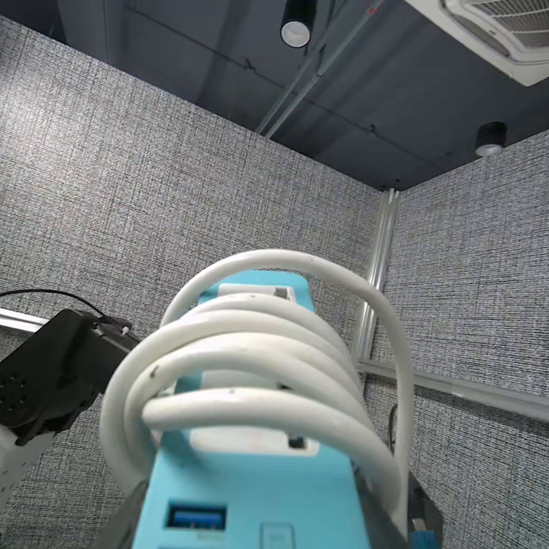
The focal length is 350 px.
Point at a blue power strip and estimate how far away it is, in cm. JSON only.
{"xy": [251, 548], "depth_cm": 6.9}
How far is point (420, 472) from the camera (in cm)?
76.3
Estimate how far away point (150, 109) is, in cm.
85.0
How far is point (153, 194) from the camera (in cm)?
84.2
